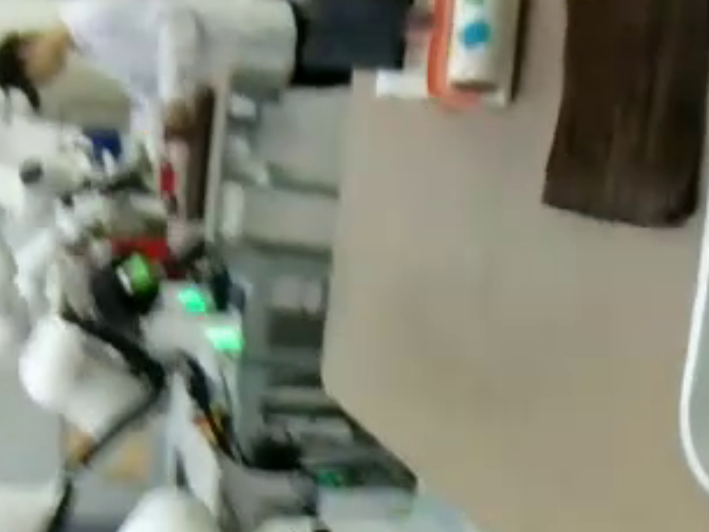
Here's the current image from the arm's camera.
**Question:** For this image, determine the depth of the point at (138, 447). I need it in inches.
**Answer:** 124.9 inches.

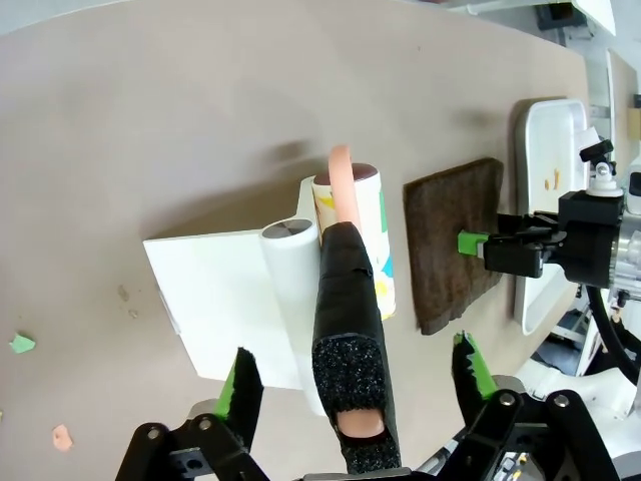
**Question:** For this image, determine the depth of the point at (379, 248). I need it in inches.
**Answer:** 8.8 inches.

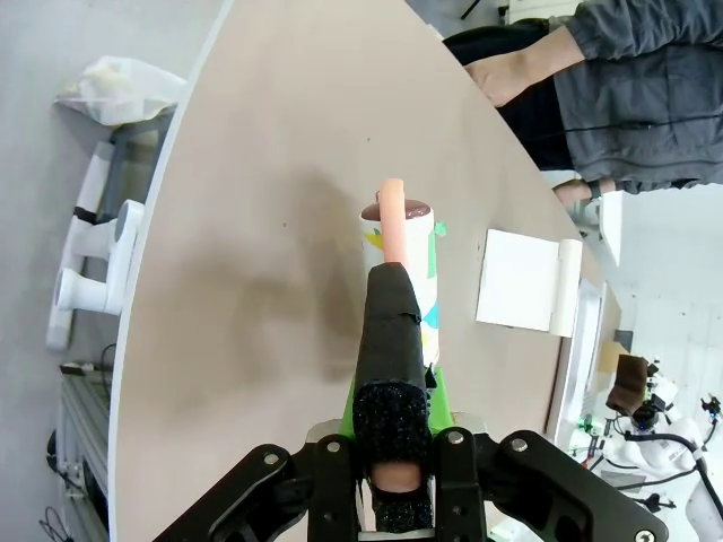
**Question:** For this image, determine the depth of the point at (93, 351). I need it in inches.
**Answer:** 31.9 inches.

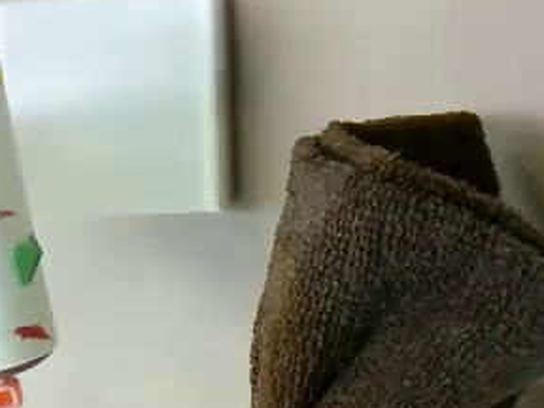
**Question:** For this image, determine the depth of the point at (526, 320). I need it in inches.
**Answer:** 4.8 inches.

